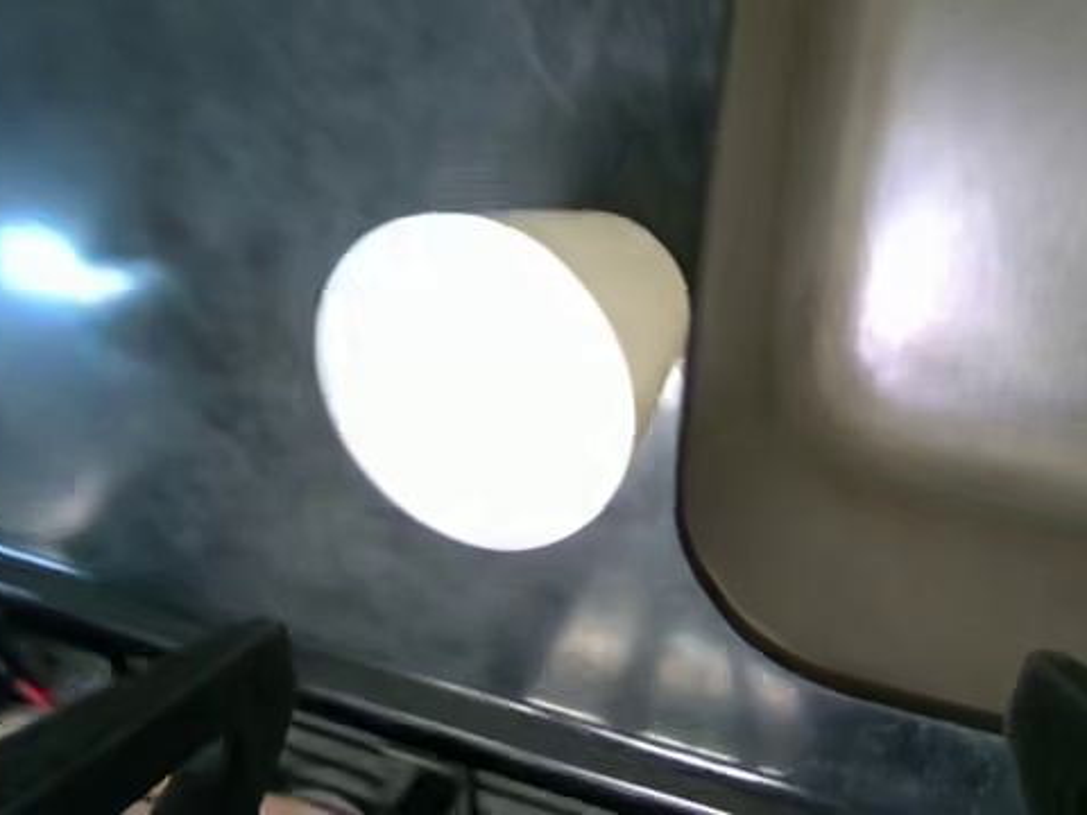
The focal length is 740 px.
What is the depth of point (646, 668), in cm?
28.8
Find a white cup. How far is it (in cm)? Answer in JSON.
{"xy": [506, 318], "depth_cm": 13.9}
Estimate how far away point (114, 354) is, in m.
0.303
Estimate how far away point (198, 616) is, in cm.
35.6
